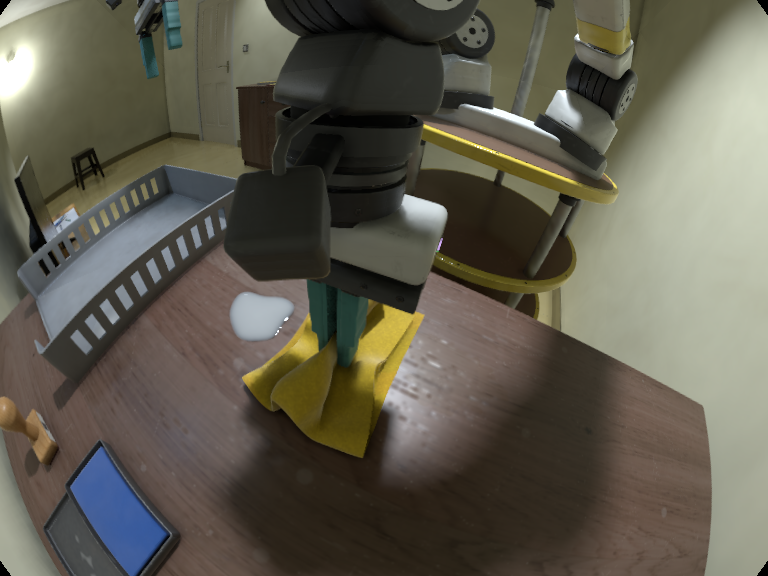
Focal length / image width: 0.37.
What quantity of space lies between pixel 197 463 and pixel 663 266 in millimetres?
1083

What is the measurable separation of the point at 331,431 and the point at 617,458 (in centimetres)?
29.9

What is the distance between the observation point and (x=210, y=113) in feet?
8.757

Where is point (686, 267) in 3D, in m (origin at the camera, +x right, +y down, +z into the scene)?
(0.804, -0.054, 0.444)

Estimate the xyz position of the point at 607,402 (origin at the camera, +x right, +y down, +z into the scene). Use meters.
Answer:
(0.262, 0.134, 0.241)

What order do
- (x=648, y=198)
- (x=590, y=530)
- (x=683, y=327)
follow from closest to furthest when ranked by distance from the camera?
(x=590, y=530) < (x=683, y=327) < (x=648, y=198)

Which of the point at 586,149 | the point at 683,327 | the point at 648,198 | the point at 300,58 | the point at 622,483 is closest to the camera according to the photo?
the point at 300,58

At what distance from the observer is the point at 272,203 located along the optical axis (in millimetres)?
60

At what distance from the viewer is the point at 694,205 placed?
1.408 feet

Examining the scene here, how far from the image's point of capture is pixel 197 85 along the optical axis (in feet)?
8.004

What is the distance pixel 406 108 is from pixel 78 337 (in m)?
0.408

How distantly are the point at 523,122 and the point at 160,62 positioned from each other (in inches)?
200.43

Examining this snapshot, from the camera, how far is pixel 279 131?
0.101 metres

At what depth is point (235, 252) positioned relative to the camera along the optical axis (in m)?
0.058

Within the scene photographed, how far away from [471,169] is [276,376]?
2060mm

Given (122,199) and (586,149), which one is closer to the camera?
(586,149)

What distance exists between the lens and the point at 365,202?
0.389ft

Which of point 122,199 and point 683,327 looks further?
point 122,199

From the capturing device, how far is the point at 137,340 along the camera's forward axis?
22.1cm

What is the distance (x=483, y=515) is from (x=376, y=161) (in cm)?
24.9

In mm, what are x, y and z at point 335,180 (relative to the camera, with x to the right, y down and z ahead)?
(-20, -44, 109)

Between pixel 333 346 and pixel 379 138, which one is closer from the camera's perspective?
pixel 379 138

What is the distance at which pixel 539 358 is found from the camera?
281 millimetres
